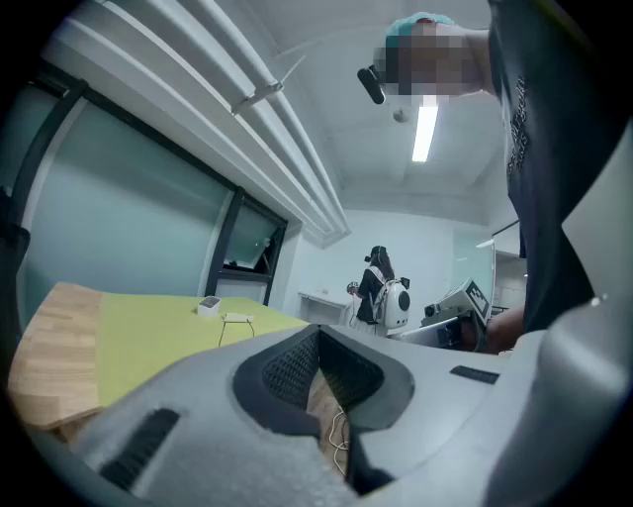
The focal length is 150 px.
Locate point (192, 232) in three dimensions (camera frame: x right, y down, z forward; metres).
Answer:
(-1.084, -0.166, 1.080)

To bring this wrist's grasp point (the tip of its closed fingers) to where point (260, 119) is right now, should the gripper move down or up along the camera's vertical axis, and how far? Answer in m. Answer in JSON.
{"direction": "up", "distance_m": 0.922}

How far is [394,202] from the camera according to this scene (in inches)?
105.22

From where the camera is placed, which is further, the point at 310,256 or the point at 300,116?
the point at 310,256

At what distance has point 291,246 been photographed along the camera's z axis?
2.129m

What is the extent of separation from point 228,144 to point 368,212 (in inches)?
100.44

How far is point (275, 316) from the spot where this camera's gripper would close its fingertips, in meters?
1.069

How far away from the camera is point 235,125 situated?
2.647 feet

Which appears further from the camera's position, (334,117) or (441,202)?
(441,202)

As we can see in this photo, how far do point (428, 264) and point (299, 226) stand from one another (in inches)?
89.57

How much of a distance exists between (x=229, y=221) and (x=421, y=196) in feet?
10.588

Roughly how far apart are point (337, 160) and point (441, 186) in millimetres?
2178

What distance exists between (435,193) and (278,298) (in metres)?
3.433

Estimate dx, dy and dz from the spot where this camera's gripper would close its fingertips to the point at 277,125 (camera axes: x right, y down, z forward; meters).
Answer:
(-0.287, -0.952, 0.751)

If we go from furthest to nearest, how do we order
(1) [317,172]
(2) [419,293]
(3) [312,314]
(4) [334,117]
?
(3) [312,314], (2) [419,293], (4) [334,117], (1) [317,172]

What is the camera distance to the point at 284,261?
2.111 m

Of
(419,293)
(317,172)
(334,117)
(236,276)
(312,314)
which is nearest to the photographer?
(317,172)

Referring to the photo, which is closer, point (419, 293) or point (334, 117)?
point (334, 117)

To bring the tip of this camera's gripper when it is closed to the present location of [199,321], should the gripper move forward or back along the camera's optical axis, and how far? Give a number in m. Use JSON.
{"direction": "forward", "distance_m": 0.485}

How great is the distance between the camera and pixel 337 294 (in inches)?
105.86

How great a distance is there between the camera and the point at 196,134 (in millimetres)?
657

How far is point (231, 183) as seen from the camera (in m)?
1.288

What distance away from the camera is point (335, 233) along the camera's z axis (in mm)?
2924

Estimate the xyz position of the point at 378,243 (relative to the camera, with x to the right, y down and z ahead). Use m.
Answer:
(1.133, -0.149, 2.626)

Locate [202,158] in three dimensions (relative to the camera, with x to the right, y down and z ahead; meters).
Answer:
(-0.931, -0.752, 0.925)

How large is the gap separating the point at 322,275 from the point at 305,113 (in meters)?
2.679

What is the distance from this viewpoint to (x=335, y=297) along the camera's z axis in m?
2.637
